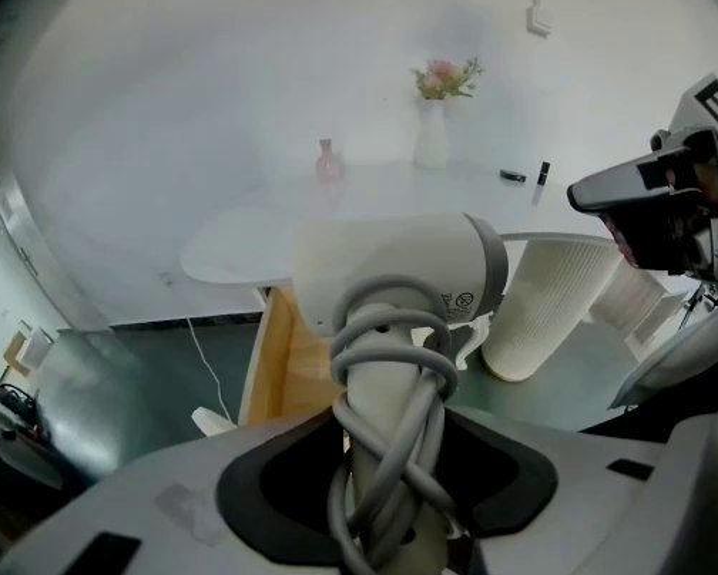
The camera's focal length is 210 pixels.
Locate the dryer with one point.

(399, 273)

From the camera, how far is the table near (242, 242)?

31.6 cm.

